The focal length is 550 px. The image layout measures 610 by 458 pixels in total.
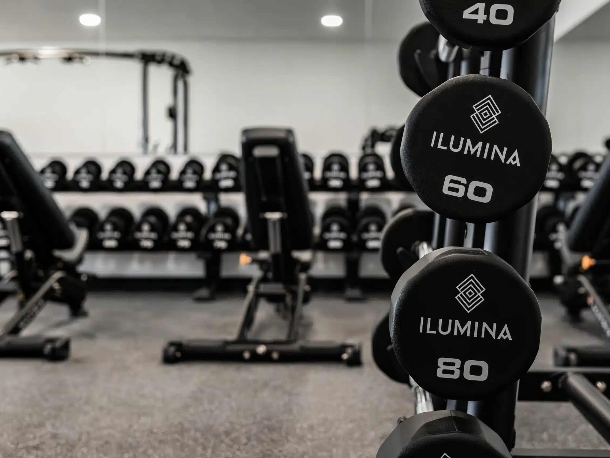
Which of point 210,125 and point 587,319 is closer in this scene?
point 587,319

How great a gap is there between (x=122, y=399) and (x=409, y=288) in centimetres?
149

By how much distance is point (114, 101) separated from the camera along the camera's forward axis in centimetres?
490

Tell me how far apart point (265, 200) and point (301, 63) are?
8.96ft

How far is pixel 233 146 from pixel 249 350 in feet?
9.74

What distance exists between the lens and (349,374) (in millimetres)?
2184

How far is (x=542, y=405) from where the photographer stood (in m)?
1.83

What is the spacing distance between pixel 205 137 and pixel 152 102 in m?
0.60

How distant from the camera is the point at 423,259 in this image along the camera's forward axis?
781 mm

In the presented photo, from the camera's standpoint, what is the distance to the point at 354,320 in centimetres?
321

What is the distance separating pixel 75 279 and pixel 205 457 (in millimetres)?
1815

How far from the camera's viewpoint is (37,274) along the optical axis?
2.89 meters

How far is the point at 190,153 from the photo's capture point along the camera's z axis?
15.1ft

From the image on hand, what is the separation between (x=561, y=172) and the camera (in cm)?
373

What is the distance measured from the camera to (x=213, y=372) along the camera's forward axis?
2.24m

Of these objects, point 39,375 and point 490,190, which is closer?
point 490,190

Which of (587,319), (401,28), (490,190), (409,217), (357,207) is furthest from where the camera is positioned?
(401,28)

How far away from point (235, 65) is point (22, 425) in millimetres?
3947

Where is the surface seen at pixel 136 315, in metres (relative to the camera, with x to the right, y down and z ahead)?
(-1.01, 0.52, 3.34)

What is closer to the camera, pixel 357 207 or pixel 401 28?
pixel 357 207

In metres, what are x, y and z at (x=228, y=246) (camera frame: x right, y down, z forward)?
(-0.51, 0.12, 3.68)

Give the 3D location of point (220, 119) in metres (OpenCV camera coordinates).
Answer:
(-0.75, -0.98, 4.99)

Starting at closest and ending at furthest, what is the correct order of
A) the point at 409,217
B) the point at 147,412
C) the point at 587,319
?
the point at 409,217 < the point at 147,412 < the point at 587,319
